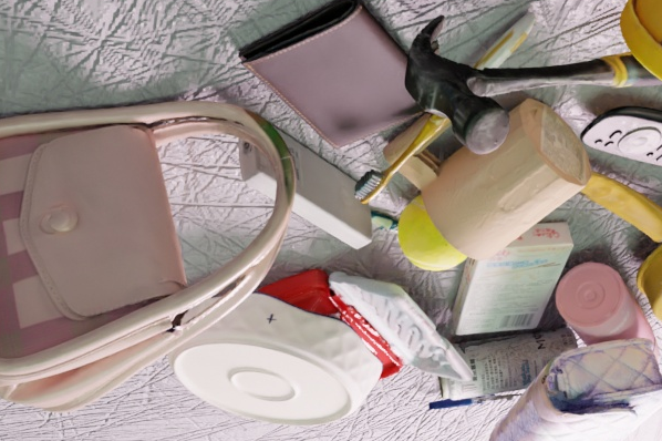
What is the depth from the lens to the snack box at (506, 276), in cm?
95.4
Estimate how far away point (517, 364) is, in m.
1.033
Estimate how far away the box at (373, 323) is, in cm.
96.7
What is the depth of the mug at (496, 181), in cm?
76.7
